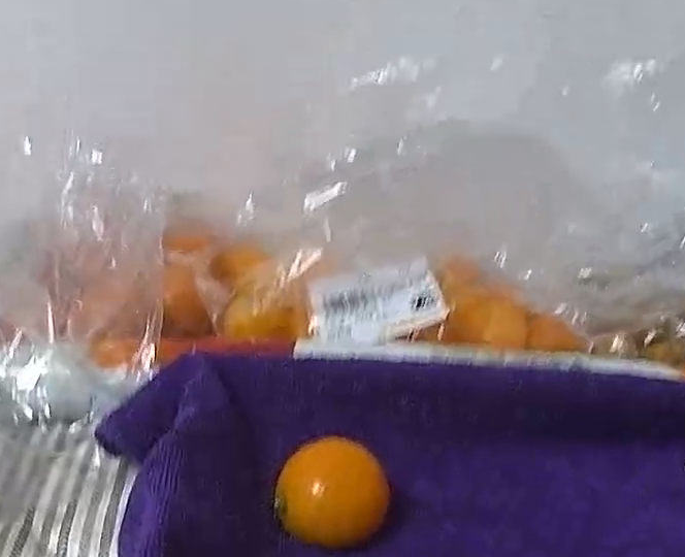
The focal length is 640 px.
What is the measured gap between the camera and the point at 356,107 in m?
0.33

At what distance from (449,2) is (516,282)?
0.544ft

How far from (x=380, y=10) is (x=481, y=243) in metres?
0.14

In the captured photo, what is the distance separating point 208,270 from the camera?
302 mm

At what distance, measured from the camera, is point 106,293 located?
0.800 ft

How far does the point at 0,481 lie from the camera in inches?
8.17

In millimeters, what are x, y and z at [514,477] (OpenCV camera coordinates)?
(63, 71, 217)

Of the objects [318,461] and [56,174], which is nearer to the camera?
[318,461]

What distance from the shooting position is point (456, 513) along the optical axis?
198mm

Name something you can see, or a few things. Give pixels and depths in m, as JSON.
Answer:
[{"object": "purple towel", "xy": [594, 500], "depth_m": 0.208}]

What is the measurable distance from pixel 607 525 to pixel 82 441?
20.2 cm

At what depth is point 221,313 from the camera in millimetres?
290

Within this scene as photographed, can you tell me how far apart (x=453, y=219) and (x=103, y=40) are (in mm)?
215

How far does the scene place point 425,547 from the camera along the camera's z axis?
18.4 centimetres

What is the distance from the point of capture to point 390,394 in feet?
0.73

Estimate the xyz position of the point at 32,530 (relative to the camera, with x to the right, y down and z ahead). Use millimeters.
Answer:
(-108, 79, 187)

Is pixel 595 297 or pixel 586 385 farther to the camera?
pixel 595 297

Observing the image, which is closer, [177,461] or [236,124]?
[177,461]
